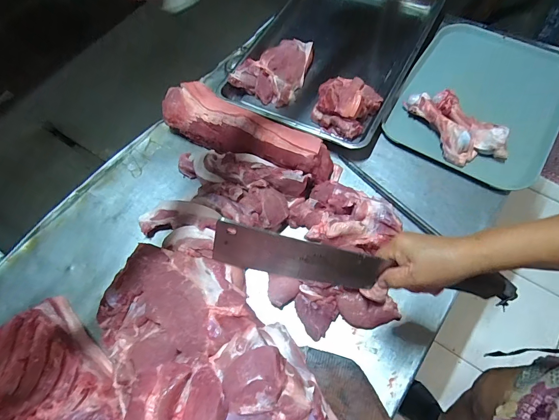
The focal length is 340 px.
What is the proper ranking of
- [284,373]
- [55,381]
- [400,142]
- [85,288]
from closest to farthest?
[284,373] → [55,381] → [85,288] → [400,142]

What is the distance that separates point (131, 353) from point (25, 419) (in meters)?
0.18

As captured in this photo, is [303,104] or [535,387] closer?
[535,387]

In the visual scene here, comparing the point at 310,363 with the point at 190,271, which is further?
the point at 190,271

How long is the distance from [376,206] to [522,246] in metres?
0.30

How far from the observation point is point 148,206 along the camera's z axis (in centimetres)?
73.3

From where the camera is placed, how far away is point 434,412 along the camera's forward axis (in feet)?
3.40

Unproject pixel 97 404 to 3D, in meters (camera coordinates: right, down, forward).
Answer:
(-0.281, 0.301, 0.521)

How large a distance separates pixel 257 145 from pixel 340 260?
0.38m

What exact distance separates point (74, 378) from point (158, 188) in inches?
15.28

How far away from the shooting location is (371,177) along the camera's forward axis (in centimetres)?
72.9

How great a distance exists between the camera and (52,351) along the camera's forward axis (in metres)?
0.56

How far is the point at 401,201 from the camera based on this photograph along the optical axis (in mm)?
697

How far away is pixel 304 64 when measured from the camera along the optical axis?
0.85m

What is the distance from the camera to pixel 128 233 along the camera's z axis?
2.325 ft

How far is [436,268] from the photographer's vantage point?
376mm

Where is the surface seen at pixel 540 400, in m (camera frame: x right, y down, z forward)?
(0.371, 0.271, 0.466)

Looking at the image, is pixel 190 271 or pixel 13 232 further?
pixel 13 232

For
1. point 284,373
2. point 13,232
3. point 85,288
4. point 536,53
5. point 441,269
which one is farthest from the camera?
point 13,232

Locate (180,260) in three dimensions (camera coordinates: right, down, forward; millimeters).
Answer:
(-176, 90, 605)

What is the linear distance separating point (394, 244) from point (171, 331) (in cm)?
37.0

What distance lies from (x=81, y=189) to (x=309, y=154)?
52.6cm

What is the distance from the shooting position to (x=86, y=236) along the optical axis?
2.330 feet
